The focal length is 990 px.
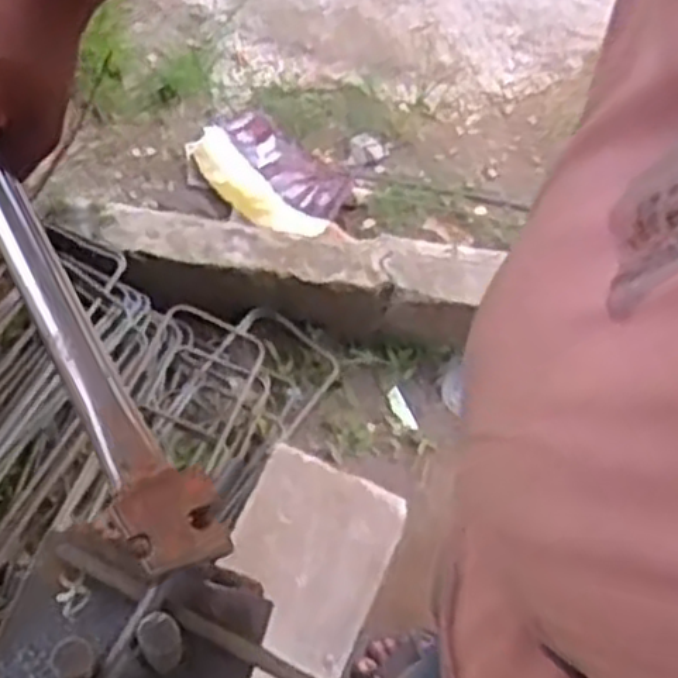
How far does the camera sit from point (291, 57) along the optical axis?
1.808 meters

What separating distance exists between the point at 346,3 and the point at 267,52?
0.204 metres

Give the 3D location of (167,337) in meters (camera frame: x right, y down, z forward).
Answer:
(-0.249, -0.002, 1.407)

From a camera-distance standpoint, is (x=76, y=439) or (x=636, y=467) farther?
(x=76, y=439)

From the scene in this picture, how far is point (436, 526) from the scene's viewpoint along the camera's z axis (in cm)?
135.4

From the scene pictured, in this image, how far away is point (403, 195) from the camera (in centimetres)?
167.5

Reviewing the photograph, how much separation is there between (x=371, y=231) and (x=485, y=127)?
1.012ft

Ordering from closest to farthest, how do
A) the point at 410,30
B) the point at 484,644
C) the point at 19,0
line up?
the point at 19,0, the point at 484,644, the point at 410,30

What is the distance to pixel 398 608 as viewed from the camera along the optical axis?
1.385 m

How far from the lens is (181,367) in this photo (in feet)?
4.613

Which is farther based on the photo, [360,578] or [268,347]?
[268,347]

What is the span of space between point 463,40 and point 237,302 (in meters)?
0.727

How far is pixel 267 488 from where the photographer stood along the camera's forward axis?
4.211ft

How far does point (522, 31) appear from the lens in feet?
6.248

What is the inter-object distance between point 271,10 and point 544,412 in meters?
1.627

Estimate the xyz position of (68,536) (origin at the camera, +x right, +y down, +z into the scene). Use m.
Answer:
(-0.109, 0.080, 0.386)

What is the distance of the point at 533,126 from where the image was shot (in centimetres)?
176.7

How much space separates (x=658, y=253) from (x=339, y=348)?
47.41 inches

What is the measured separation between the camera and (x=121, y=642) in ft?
1.167

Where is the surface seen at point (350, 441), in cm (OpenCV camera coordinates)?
(1.4, 15.1, 144.8)

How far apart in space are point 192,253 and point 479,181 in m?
0.524

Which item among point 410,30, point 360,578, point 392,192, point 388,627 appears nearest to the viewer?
point 360,578

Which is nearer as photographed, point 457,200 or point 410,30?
point 457,200
